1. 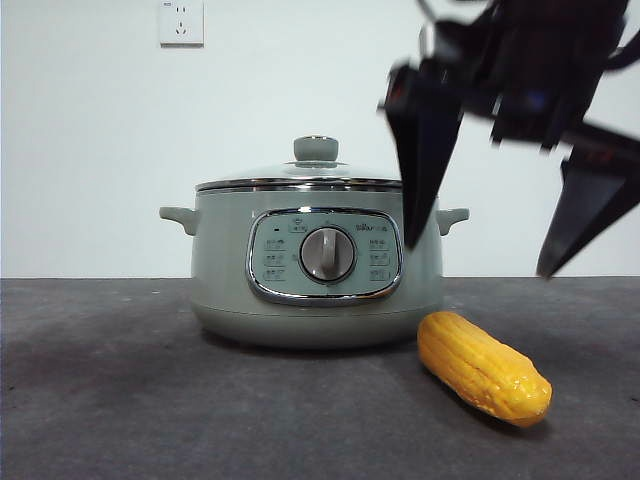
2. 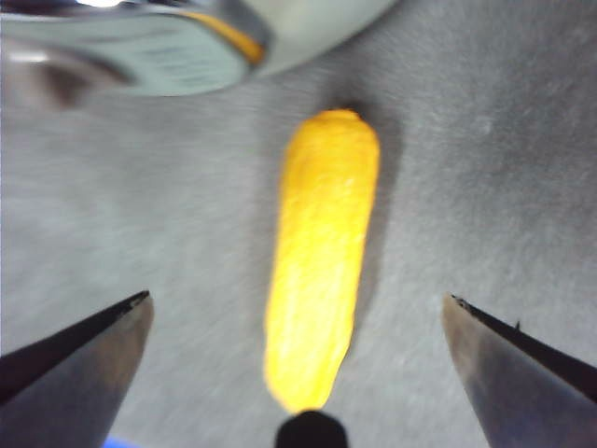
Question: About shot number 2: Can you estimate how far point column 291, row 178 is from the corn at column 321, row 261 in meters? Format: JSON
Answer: {"estimate_m": 0.037}

